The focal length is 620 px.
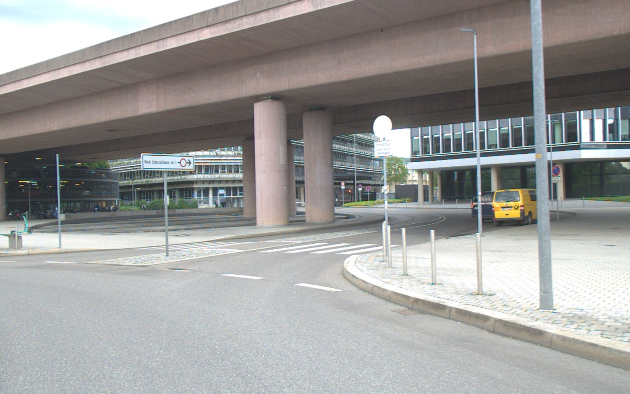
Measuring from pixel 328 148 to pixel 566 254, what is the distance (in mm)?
26463

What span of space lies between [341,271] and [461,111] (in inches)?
1352

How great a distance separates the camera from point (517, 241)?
21.8m

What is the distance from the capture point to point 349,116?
5222 centimetres

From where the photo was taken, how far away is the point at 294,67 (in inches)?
1425

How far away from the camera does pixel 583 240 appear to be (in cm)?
2132

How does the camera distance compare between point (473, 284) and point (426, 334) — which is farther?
point (473, 284)

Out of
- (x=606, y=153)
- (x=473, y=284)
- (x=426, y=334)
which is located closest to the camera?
(x=426, y=334)

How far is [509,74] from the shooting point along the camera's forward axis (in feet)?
107

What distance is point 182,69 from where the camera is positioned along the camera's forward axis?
41339mm

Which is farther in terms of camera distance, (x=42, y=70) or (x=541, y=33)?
(x=42, y=70)

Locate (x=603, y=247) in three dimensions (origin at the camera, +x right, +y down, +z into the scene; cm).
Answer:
(865, 144, 1841)

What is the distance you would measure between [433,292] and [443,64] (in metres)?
22.5

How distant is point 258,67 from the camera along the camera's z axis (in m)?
38.0

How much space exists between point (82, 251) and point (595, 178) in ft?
223

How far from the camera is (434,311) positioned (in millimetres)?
8891

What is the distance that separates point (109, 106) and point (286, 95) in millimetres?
17271

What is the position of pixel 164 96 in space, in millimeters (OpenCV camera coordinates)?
(-10646, -6763, 43723)

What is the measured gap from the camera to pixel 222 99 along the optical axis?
40023 mm

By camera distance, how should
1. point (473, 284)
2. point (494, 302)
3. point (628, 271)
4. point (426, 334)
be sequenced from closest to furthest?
point (426, 334) → point (494, 302) → point (473, 284) → point (628, 271)

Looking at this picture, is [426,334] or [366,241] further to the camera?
[366,241]

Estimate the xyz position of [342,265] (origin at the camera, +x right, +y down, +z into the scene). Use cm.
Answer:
(74, 173, 1623)

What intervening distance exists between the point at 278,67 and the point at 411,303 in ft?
95.6
